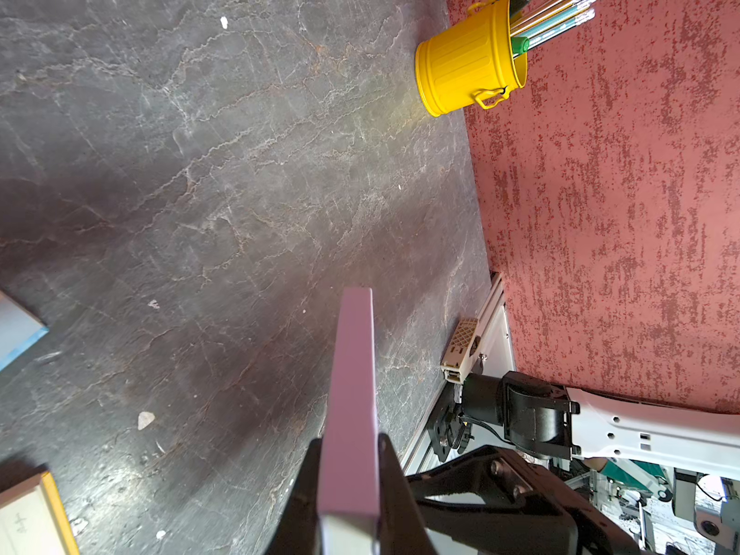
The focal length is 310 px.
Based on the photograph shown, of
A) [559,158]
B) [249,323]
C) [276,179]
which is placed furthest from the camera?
[559,158]

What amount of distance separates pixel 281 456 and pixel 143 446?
0.103m

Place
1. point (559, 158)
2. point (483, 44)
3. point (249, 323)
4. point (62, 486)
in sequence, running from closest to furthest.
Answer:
point (62, 486) < point (249, 323) < point (483, 44) < point (559, 158)

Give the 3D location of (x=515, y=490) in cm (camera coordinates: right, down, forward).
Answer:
(7.1, 9.9, 16.1)

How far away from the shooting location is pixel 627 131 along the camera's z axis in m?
0.520

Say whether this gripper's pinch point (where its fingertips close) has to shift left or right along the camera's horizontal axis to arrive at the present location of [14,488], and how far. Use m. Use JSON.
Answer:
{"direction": "left", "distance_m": 0.144}

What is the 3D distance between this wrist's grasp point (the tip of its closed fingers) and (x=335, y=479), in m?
0.027

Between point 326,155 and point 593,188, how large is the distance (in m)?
0.517

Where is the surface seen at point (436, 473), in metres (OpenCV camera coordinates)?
(0.037, 0.103, 0.180)

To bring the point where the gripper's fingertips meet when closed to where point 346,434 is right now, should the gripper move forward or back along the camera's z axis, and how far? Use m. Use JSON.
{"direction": "back", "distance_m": 0.017}

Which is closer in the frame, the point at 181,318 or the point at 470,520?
the point at 470,520

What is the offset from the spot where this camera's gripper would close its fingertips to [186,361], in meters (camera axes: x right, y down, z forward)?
(-0.105, -0.002, 0.087)

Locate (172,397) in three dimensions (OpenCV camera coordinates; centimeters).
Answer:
(-11.7, 6.6, 17.5)

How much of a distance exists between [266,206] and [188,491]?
18.0cm

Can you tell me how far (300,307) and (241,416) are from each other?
3.40 inches

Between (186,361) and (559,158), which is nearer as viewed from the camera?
(186,361)

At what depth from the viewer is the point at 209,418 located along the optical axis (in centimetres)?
19.3

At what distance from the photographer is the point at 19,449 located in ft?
0.413

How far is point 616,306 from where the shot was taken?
635mm

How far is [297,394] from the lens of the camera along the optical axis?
0.826 feet

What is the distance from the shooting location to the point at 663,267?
0.572 m

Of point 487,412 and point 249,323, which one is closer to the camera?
point 249,323

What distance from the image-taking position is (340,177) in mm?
298

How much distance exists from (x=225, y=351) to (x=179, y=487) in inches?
3.01

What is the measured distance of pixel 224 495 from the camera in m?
0.200

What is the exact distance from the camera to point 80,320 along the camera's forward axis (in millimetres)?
142

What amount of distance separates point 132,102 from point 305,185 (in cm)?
12.6
